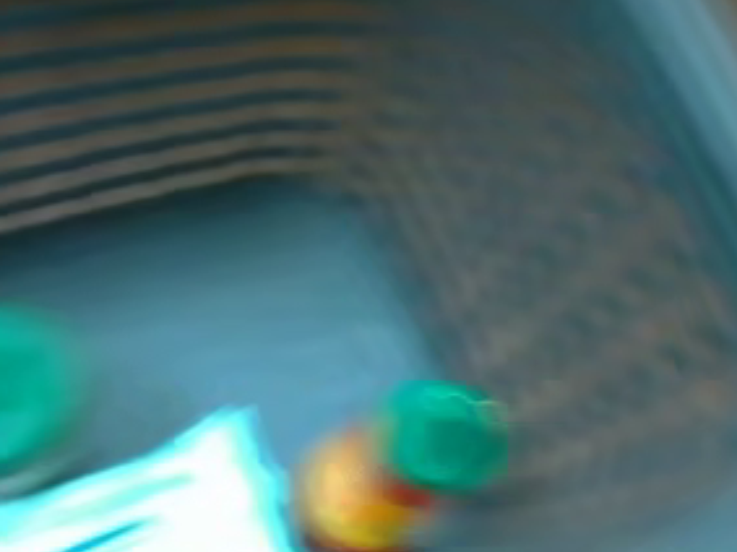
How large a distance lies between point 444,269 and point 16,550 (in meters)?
0.23

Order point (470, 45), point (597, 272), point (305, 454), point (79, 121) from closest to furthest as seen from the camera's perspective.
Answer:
point (597, 272) < point (470, 45) < point (79, 121) < point (305, 454)

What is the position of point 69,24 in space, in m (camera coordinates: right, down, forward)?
(-0.112, -0.095, 0.356)

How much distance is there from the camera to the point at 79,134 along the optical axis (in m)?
0.41

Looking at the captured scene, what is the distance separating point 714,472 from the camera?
0.26 meters

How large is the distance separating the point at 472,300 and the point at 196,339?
0.488ft

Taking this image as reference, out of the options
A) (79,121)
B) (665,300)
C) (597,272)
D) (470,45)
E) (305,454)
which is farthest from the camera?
(305,454)

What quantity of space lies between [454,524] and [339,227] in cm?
18.5

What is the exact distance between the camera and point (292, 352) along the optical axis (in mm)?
475

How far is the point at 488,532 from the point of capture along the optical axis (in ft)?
1.36

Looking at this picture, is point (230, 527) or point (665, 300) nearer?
point (665, 300)

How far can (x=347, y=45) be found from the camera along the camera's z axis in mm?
423

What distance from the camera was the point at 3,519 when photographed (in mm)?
387

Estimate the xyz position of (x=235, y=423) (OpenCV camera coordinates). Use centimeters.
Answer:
(-6.7, 7.7, 44.9)

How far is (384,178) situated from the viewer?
1.542 ft

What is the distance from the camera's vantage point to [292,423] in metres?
0.46

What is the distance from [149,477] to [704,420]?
254 mm

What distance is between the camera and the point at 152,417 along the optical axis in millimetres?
443

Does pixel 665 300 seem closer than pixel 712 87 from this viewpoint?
No

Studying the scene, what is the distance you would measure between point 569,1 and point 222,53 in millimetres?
162

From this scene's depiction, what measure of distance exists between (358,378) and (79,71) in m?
0.20

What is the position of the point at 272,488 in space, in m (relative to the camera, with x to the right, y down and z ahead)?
(-0.048, 0.109, 0.436)

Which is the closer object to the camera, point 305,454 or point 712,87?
point 712,87
